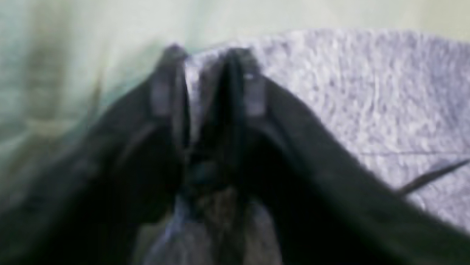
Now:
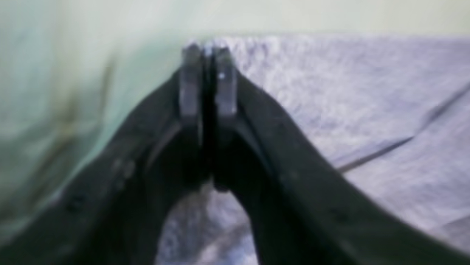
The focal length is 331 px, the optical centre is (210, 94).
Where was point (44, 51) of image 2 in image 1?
[20, 31]
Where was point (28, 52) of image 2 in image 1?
[0, 31]
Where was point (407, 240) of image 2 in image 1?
on the gripper
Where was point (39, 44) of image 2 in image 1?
[14, 22]
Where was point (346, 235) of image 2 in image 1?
on the gripper
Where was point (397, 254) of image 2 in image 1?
on the gripper
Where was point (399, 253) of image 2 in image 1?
on the gripper
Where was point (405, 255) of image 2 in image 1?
on the gripper
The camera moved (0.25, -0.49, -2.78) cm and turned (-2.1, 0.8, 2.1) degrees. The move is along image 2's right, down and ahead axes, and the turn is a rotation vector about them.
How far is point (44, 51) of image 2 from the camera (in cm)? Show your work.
Same point in image 1: (20, 31)
Lens distortion: small
Without the rotation = (20, 31) rotated by (2.1, -0.8, -2.1) degrees = (10, 25)
Parallax in x = 10 - 44 = -34 px
Pixels from centre = 10 - 210 = -200 px
Depth = (focal length * move right - pixels from centre * move ahead) / parallax = (331 * 0.25 - (-200) * (-2.78)) / (-34) = (82.75 - 556) / (-34) = -473.25 / (-34) = 13.9 cm
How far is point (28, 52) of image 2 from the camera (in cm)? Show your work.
Same point in image 1: (0, 31)
Lens distortion: small
Without the rotation = (0, 31) rotated by (2.1, -0.8, -2.1) degrees = (-11, 26)
Parallax in x = -11 - 28 = -39 px
Pixels from centre = -11 - 210 = -221 px
Depth = (focal length * move right - pixels from centre * move ahead) / parallax = (331 * 0.25 - (-221) * (-2.78)) / (-39) = (82.75 - 614.38) / (-39) = -531.63 / (-39) = 13.6 cm
